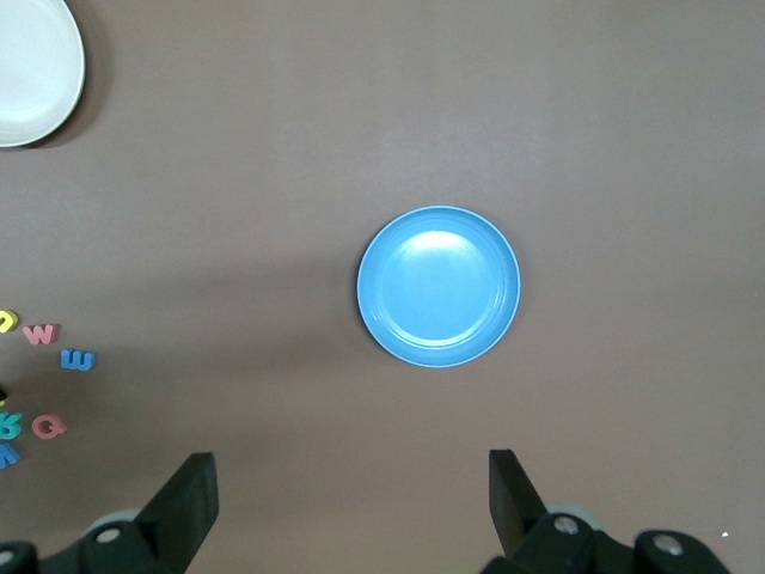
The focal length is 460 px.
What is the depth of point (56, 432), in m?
0.584
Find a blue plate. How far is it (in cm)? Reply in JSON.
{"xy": [439, 275], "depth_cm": 57.0}
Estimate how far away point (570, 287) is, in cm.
58.4
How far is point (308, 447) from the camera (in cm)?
60.7
